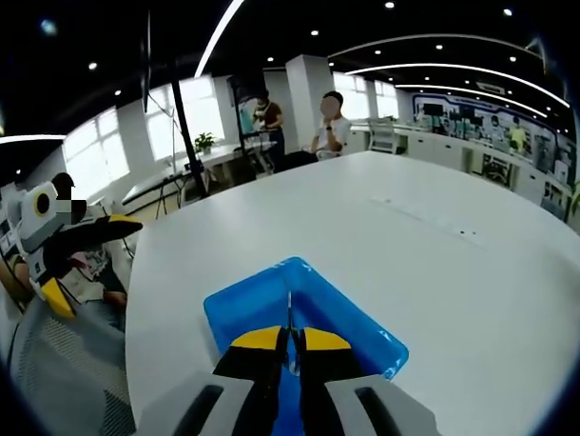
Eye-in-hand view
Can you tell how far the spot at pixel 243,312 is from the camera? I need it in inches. 8.3 in
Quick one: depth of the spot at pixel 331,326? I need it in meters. 0.188 m
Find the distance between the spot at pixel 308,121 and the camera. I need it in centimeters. 355.3 cm
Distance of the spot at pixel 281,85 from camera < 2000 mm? no
